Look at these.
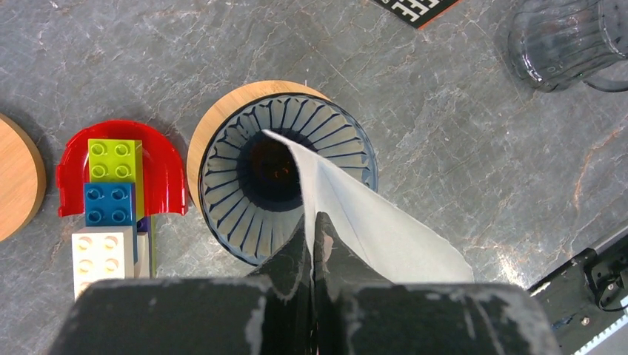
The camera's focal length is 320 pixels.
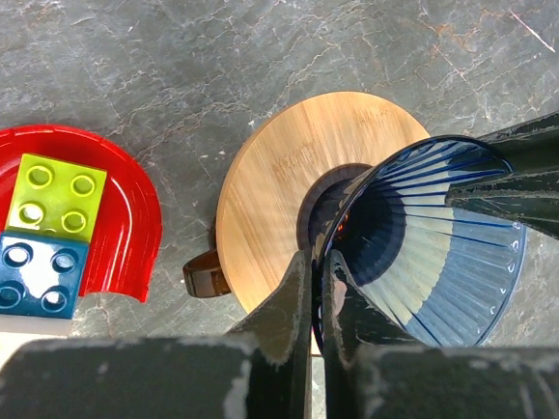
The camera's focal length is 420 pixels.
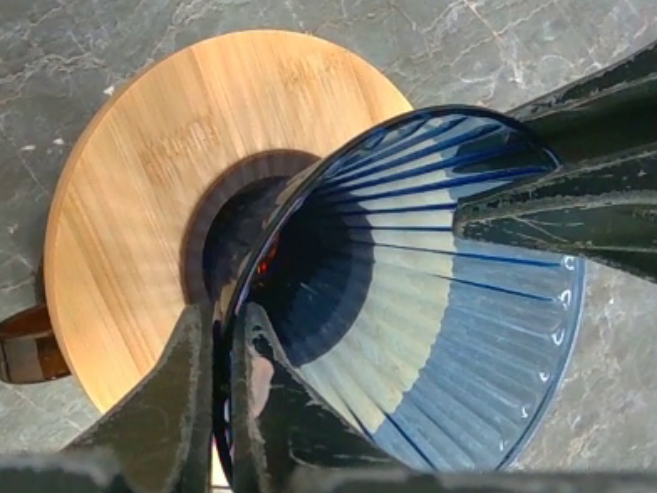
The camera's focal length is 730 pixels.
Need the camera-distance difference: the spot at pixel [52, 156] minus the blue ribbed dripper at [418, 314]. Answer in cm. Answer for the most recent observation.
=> 4.2 cm
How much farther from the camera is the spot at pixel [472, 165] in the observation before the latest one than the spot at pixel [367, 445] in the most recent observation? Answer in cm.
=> 6.3 cm
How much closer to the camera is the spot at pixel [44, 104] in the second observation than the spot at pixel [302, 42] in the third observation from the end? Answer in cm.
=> 8.2 cm
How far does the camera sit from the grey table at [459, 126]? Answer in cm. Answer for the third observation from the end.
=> 35.2 cm
